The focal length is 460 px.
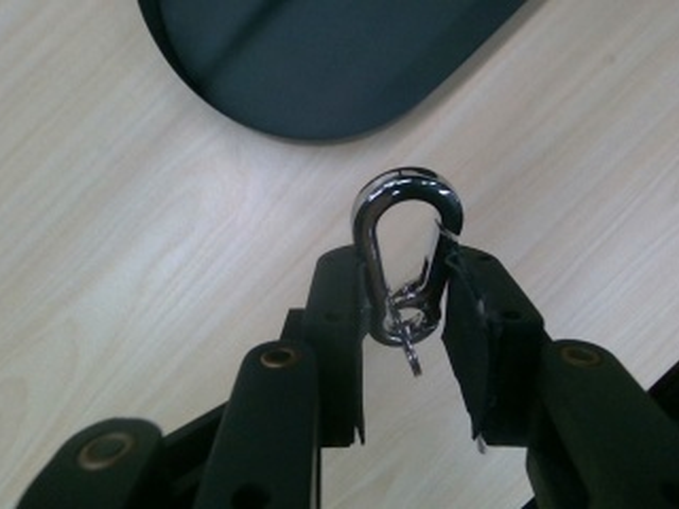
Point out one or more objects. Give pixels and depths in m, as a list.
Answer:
- silver carabiner clip [410, 242]: 0.239 m

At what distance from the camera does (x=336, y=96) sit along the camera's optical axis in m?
0.229

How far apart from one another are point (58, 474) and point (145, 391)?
214 mm

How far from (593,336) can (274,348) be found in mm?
230

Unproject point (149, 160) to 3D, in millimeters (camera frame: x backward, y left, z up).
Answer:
(-233, 95, 47)

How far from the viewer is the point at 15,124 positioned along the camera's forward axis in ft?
0.758

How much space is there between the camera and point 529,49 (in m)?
0.227

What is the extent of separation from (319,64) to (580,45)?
0.435ft

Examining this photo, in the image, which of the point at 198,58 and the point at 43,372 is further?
the point at 43,372

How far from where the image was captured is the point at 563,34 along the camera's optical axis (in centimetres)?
22.6

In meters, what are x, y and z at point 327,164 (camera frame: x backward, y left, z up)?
(-0.234, 0.006, 0.046)

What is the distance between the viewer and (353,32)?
225 millimetres

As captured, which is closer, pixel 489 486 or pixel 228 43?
pixel 228 43

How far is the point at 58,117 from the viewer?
0.231m

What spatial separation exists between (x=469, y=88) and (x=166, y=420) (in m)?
0.237

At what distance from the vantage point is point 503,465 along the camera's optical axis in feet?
0.834

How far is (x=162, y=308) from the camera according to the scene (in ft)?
0.798
